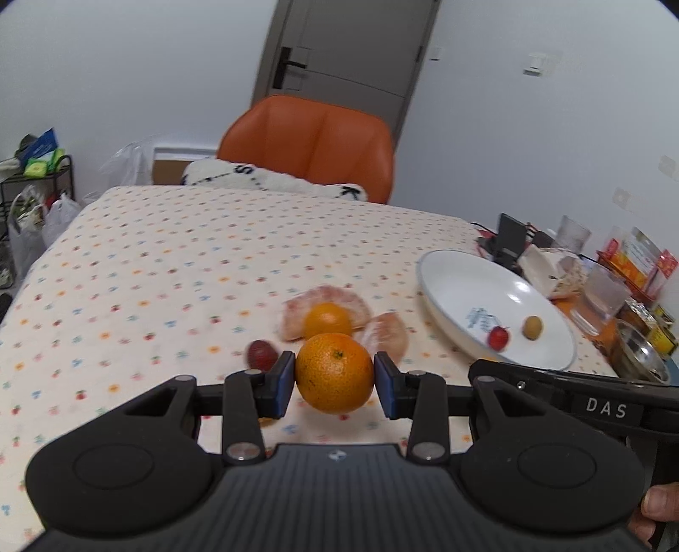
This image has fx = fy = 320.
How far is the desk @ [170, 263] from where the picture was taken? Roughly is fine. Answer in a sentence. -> Looking through the camera, the desk @ [170, 263] is about 28 centimeters away.
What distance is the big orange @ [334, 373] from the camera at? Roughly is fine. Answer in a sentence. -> Relative to the camera, the big orange @ [334, 373] sits at a depth of 13 centimeters.
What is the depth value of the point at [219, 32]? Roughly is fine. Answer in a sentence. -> In camera coordinates, the point at [219, 32] has a depth of 109 centimeters.
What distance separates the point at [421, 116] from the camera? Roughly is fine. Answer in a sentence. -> The distance between the lens and the point at [421, 116] is 152 centimeters.
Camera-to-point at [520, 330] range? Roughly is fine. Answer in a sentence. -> The image puts the point at [520, 330] at a depth of 33 centimeters.
